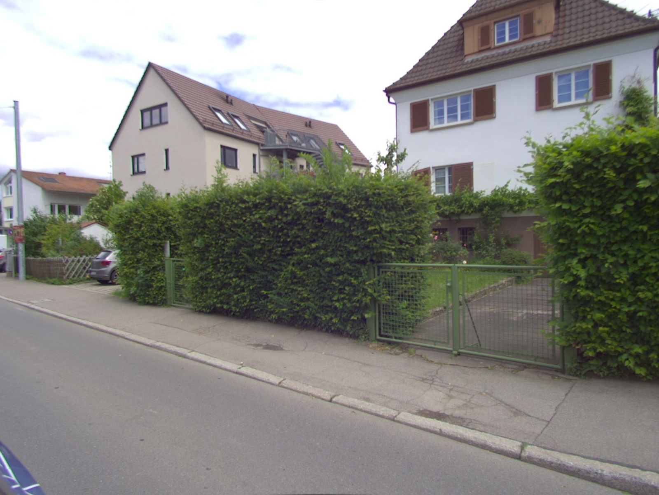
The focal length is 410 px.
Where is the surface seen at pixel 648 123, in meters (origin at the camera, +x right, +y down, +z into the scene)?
(3.13, -1.19, 4.09)

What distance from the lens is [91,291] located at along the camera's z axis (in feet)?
47.8

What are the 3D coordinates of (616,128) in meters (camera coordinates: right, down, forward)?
(2.90, -1.17, 4.19)

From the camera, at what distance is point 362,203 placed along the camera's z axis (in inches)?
238

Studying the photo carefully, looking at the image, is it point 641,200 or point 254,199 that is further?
point 254,199

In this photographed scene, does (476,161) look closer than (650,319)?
No

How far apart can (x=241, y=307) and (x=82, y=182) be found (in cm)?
5300

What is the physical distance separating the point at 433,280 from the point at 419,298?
930 millimetres

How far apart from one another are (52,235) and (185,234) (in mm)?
12915

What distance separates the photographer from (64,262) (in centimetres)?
1687

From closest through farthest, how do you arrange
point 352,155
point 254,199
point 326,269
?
point 352,155 → point 326,269 → point 254,199

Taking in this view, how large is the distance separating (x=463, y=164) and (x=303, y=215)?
1213 cm

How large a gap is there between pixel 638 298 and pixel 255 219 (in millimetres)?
5492

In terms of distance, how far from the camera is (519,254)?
13678 mm

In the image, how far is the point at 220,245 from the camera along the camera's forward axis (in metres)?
8.32

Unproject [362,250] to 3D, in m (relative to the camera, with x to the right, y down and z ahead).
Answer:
(0.49, 0.05, 6.20)

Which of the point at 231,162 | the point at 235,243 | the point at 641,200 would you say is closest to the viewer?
the point at 641,200

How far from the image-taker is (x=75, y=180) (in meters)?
51.4

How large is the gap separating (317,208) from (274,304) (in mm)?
2105

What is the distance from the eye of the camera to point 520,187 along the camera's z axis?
51.2 feet

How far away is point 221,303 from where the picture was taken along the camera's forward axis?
28.1ft

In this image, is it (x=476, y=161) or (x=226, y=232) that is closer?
(x=226, y=232)

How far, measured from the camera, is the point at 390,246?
6.24 meters
